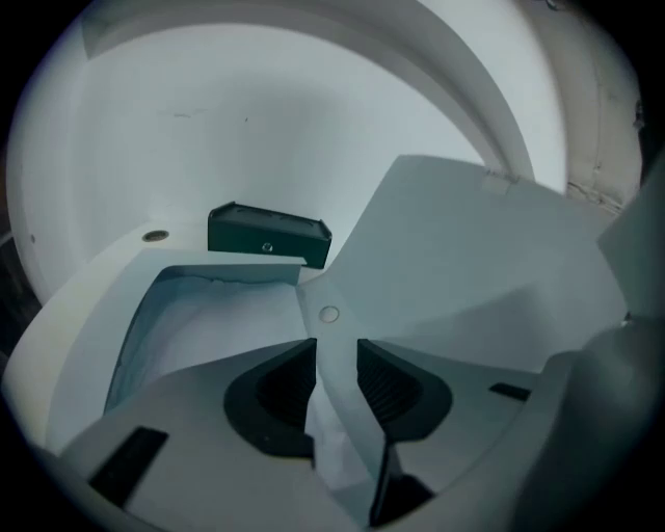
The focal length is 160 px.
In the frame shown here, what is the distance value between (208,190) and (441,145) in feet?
2.388

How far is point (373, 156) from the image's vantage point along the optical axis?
382 mm

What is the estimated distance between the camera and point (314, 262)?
0.330m

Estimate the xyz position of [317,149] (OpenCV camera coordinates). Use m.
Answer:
(-0.044, -0.288, 0.338)

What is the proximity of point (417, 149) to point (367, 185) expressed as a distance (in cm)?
21.6

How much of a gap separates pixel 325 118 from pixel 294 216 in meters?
0.264

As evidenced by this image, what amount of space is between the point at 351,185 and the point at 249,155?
0.274m

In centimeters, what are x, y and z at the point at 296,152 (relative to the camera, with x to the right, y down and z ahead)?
(-9.4, -27.5, 33.0)

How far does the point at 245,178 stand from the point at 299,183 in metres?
0.136

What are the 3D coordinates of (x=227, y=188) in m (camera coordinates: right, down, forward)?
(-0.268, -0.189, 0.323)

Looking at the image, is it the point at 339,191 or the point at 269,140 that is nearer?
the point at 269,140

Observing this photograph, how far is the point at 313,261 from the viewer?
329 mm

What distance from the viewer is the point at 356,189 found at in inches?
16.53

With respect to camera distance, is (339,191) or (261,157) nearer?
(261,157)

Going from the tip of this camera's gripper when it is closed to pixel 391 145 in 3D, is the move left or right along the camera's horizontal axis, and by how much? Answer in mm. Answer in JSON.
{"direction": "right", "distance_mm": 154}

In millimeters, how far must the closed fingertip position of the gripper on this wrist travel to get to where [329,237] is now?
242

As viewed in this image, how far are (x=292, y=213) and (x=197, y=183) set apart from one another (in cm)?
26.1

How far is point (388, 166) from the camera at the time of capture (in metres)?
0.406

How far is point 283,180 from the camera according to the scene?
35.6 centimetres

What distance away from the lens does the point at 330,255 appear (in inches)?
19.75

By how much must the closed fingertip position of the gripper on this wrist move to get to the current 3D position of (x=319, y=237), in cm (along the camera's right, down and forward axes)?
(-4.0, -10.9, 20.6)

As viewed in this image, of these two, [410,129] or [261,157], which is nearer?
[261,157]

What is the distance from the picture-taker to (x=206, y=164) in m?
0.276

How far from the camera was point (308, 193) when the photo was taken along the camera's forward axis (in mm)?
390
